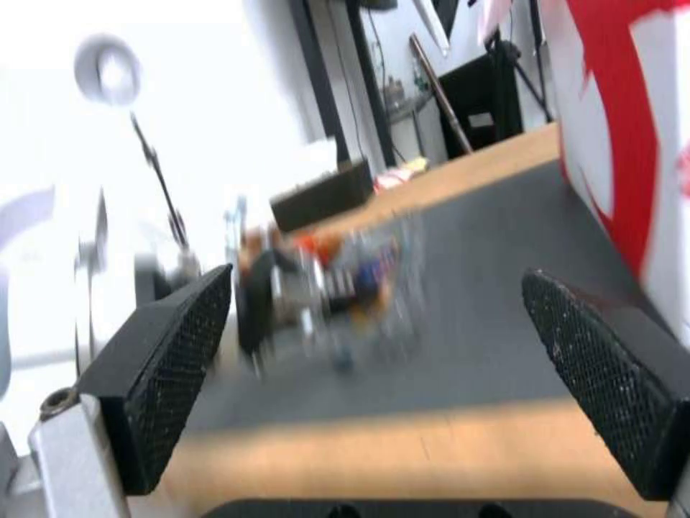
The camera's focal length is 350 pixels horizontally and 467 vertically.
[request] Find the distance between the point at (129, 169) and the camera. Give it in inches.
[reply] 44 in.
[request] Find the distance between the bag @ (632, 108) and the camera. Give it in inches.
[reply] 7 in.
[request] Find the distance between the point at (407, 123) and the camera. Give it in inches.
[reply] 73 in.
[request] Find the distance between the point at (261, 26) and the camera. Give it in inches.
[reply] 35 in.
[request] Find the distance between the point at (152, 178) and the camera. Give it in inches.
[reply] 43 in.
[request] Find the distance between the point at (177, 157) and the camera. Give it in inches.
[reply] 41 in.
